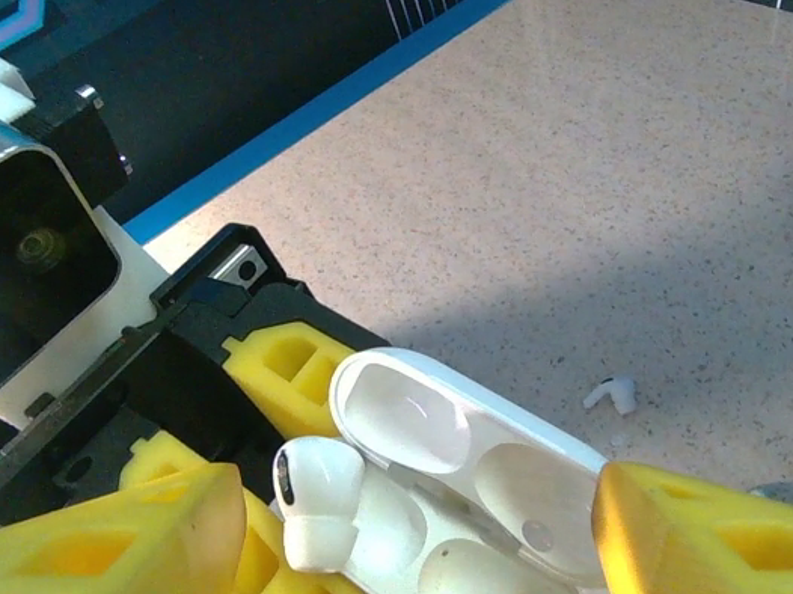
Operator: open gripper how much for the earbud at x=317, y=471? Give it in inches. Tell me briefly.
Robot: Just about 0.5 inches.
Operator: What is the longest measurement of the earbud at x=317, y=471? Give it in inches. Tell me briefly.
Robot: 0.9 inches.
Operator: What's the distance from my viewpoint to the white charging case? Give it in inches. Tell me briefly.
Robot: Roughly 4.0 inches.
